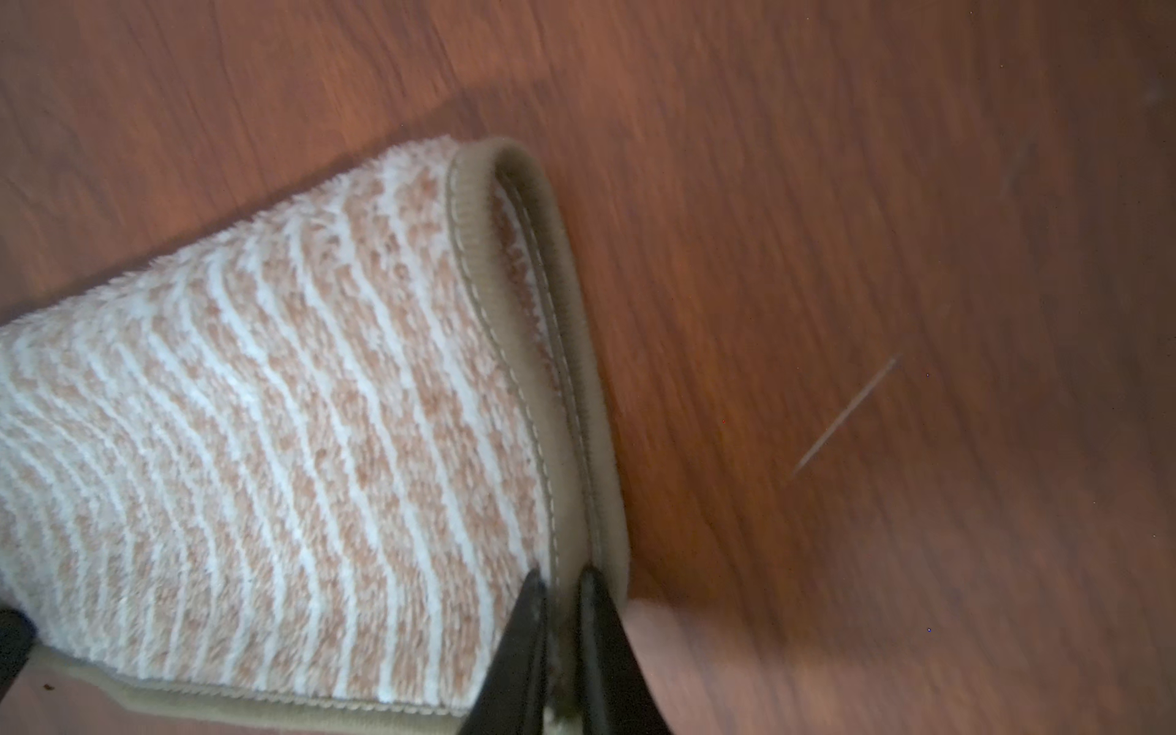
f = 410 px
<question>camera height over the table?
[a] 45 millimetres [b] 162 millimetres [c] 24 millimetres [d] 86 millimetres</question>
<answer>d</answer>
